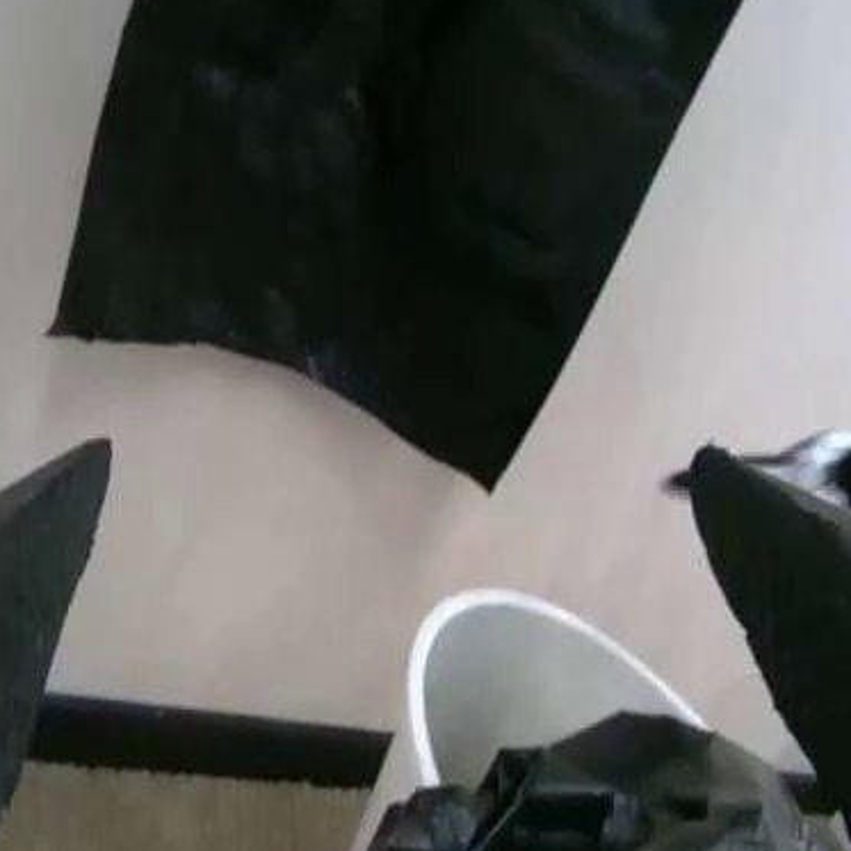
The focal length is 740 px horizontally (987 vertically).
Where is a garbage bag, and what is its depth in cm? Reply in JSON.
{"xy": [379, 144], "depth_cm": 41.1}
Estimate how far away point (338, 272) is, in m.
0.44
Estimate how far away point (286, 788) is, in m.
0.67
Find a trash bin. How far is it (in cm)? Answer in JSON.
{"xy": [507, 669], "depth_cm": 49.9}
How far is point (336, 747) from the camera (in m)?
0.68
